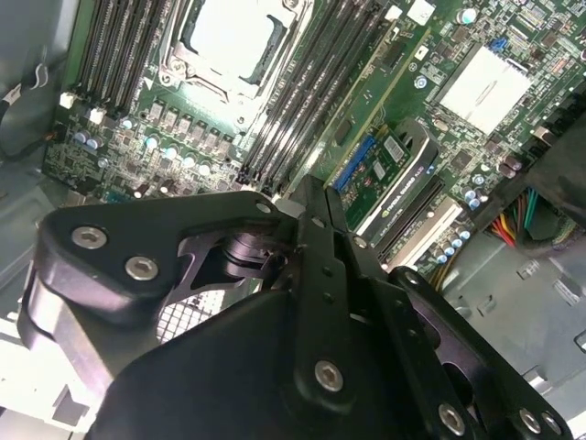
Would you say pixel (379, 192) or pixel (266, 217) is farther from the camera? pixel (379, 192)
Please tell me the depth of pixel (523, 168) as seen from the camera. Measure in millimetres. 258
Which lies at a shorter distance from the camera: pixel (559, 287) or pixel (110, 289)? pixel (110, 289)
